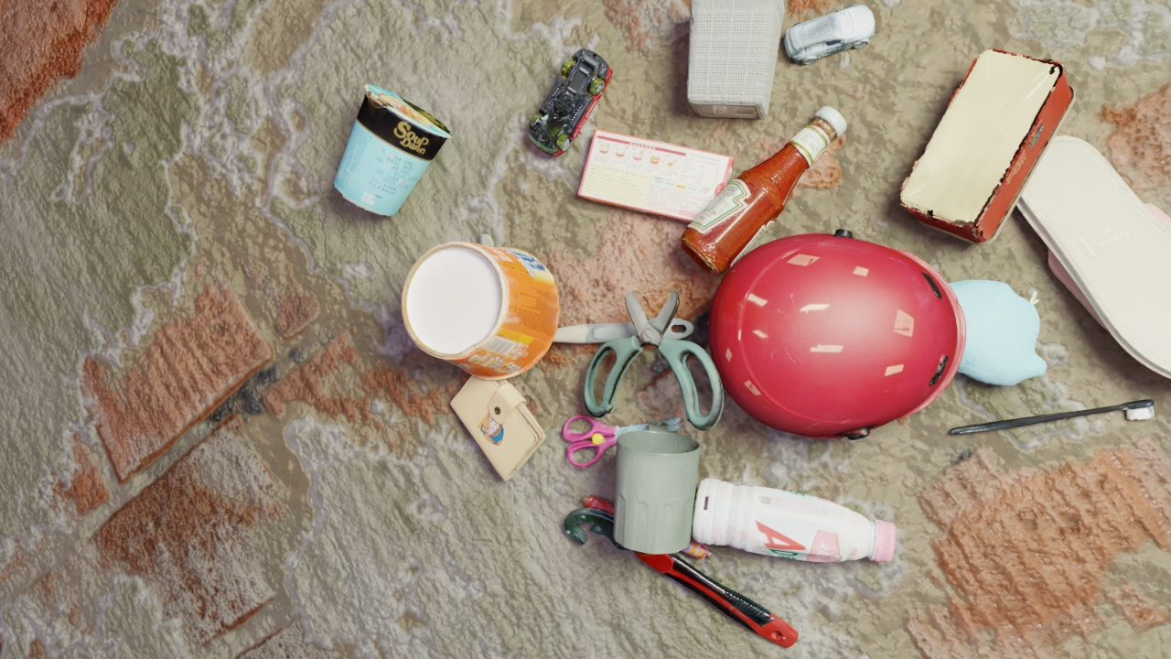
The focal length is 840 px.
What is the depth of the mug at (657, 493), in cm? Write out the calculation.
Edge pixels: (656, 431), (656, 554)
Real size across the view: about 12.6 cm
Apparent size = 554 - 431 = 123 px
Distance = focal length * real size / apparent size = 840 * 12.6 / 123 = 86.0 cm
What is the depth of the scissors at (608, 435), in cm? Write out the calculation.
Edge pixels: (563, 425), (679, 429)
Real size across the view: about 12.9 cm
Apparent size = sqrt((679 - 563)^2 + (429 - 425)^2) = 116 px
Distance = focal length * real size / apparent size = 840 * 12.9 / 116 = 93.4 cm
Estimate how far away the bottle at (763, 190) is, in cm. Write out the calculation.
Edge pixels: (836, 111), (695, 261)
Real size across the view: about 21.1 cm
Apparent size = sqrt((836 - 695)^2 + (261 - 111)^2) = 206 px
Distance = focal length * real size / apparent size = 840 * 21.1 / 206 = 86.0 cm
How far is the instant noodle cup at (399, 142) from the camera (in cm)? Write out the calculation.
Edge pixels: (413, 103), (358, 207)
Real size across the view: about 13.5 cm
Apparent size = sqrt((413 - 358)^2 + (207 - 103)^2) = 118 px
Distance = focal length * real size / apparent size = 840 * 13.5 / 118 = 96.1 cm
